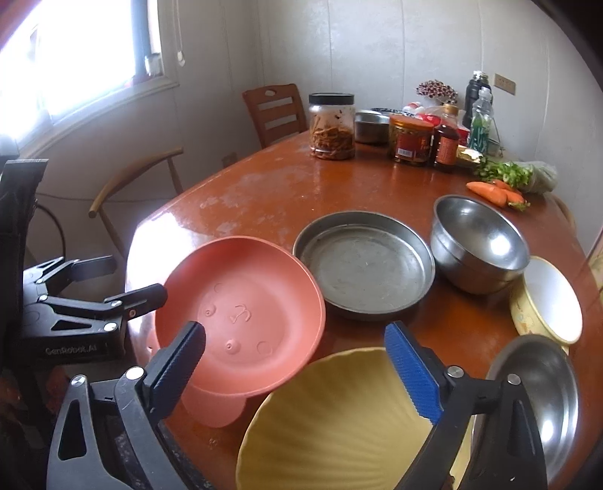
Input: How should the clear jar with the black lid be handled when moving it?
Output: Grip its body firmly, keep upright
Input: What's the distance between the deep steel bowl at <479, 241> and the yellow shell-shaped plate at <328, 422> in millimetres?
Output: 234
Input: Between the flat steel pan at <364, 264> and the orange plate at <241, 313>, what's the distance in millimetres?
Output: 129
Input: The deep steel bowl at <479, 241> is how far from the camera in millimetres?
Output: 200
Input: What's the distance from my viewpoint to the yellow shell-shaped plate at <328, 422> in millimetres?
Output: 123
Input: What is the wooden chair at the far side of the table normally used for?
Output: It is normally used for sitting on.
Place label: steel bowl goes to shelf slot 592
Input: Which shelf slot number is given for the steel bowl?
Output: The steel bowl goes to shelf slot 592.
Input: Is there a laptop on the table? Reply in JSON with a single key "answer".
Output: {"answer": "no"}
